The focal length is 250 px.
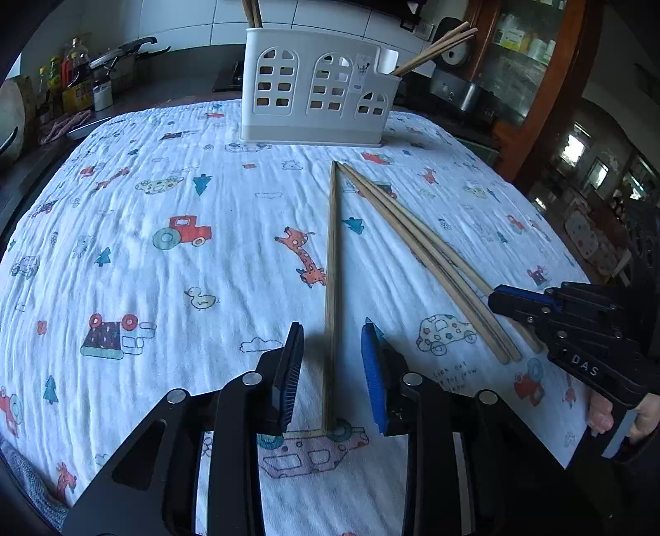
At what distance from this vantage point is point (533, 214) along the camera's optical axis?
332 millimetres

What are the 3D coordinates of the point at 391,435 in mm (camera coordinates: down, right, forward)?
(52, 18, 65)

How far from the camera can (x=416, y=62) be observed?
0.226m

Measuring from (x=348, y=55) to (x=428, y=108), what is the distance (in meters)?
0.799

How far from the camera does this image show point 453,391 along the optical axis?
0.124m

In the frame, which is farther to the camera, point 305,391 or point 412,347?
point 412,347

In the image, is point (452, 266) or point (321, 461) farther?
point (452, 266)

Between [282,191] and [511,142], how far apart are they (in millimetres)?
1137

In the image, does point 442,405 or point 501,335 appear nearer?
point 442,405

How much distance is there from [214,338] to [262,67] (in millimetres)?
262

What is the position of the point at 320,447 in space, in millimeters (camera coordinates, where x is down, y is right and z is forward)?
(84, -6, 96)

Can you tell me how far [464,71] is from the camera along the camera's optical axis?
0.882m

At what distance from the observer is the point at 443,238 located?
212mm

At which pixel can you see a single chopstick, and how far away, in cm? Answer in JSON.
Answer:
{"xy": [331, 264], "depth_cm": 16.4}

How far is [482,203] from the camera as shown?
0.287 meters

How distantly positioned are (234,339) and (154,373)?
1.92 inches

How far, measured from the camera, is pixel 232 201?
0.189 m

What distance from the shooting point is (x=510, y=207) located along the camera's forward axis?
31.2cm

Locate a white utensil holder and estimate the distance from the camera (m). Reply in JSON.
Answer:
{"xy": [317, 88], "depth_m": 0.235}
